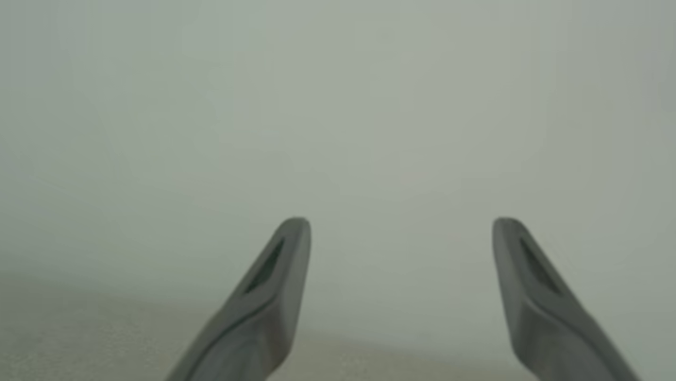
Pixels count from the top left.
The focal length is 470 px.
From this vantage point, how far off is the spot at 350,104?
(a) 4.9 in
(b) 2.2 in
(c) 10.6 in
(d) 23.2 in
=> d
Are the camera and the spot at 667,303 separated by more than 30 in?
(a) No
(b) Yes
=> a
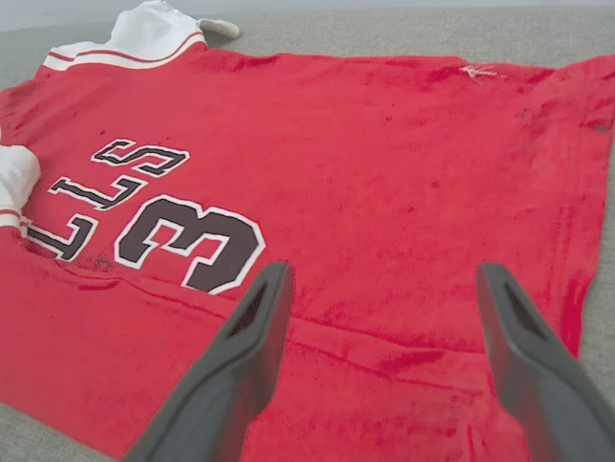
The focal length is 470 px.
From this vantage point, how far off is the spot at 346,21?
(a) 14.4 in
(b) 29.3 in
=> a
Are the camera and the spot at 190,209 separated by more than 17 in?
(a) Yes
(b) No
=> b
